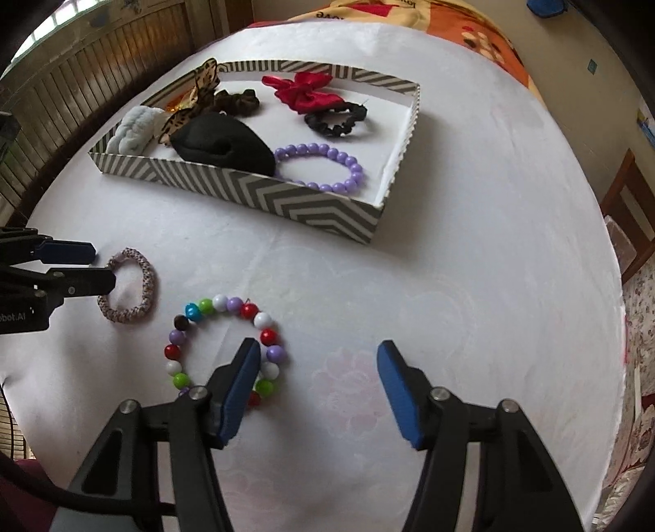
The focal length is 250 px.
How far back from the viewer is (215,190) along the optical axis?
0.517ft

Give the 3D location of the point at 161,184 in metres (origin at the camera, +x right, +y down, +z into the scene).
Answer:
(-0.137, -0.084, 0.179)

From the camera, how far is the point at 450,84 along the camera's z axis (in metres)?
0.237

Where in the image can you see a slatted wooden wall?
(94,69)

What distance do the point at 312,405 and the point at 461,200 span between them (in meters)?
0.185

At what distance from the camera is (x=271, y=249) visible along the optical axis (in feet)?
0.498

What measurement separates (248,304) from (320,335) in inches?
1.66

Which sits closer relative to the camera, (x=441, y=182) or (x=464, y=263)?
(x=464, y=263)

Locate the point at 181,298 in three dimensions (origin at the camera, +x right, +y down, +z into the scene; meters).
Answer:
(-0.083, 0.012, 0.138)

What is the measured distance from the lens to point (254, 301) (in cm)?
13.8

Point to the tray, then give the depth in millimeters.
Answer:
(286,201), 141 millimeters

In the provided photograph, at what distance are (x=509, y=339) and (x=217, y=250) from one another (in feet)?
0.666

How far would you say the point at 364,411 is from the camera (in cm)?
11.4

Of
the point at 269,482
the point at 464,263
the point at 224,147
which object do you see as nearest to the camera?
the point at 269,482

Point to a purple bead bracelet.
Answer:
(323,153)

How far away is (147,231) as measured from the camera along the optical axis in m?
0.159

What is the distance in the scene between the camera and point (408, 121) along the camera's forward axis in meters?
0.208

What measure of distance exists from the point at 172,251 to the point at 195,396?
0.381 feet

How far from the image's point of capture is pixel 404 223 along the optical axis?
16.1 cm

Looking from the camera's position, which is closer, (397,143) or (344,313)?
(344,313)
